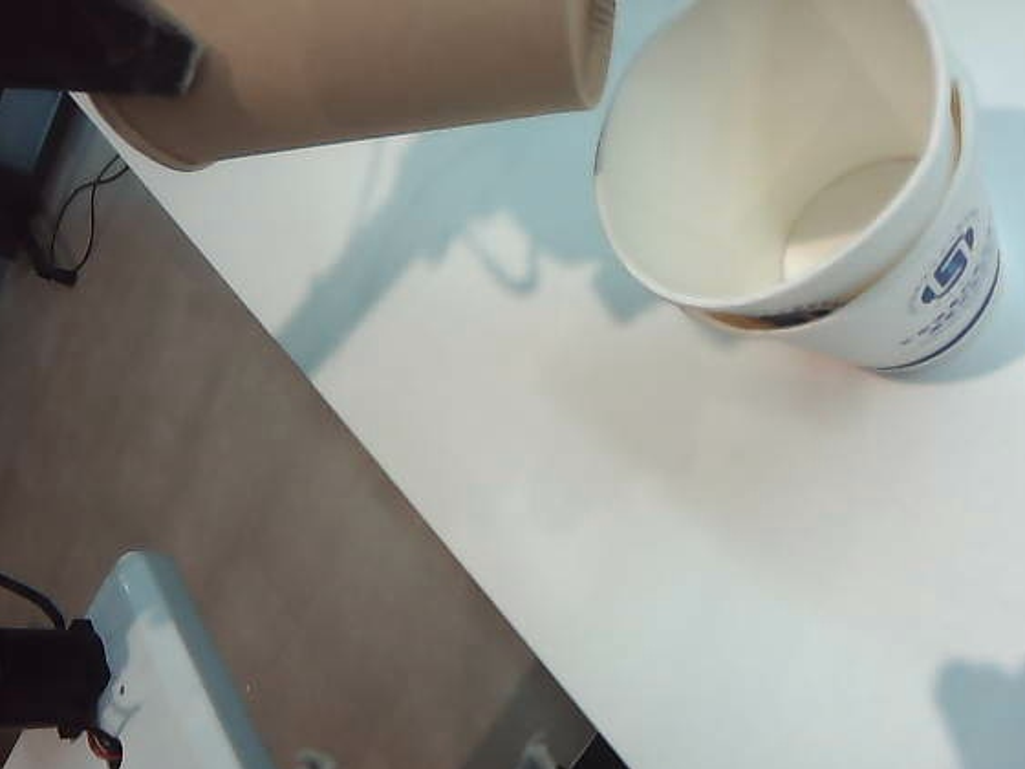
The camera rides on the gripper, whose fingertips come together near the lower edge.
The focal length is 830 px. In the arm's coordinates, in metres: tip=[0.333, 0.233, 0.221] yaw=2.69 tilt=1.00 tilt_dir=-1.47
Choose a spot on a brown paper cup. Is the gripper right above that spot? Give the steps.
Brown paper cup: at (295, 74)
Spot straight below the gripper: (904, 705)
Offset right in the image ≈ -0.044 m
Offset up in the image ≈ 0.114 m
Image right, in the arm's axes = (cos(yaw), sin(yaw)) = (cos(2.69), sin(2.69)) = (-0.900, 0.436)
Image up, in the arm's axes = (-sin(yaw), cos(yaw)) = (-0.436, -0.900)
Move = offset right × image right + offset up × image up = -0.044 × (-0.900, 0.436) + 0.114 × (-0.436, -0.900) = (-0.010, -0.122) m
Goal = tip + move = (0.333, 0.233) + (-0.010, -0.122) = (0.323, 0.111) m
Length of the move = √((-0.010)² + (-0.122)²) = 0.122 m
Lined up (within 0.02 m)? 0.122 ≥ 0.02, so no
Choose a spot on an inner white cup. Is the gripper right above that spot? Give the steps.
Inner white cup: at (778, 145)
Spot straight below the gripper: (904, 705)
Offset right in the image ≈ 0.005 m (as if seen from straight overhead; perspective puts the point's pixel left of the landing spot)
Offset up in the image ≈ 0.135 m
Image right, in the arm's axes = (cos(yaw), sin(yaw)) = (cos(2.69), sin(2.69)) = (-0.900, 0.436)
Image up, in the arm's axes = (-sin(yaw), cos(yaw)) = (-0.436, -0.900)
Move = offset right × image right + offset up × image up = 0.005 × (-0.900, 0.436) + 0.135 × (-0.436, -0.900) = (-0.063, -0.119) m
Goal = tip + move = (0.333, 0.233) + (-0.063, -0.119) = (0.270, 0.114) m
Length of the move = √((-0.063)² + (-0.119)²) = 0.135 m
Lined up (within 0.02 m)? 0.135 ≥ 0.02, so no
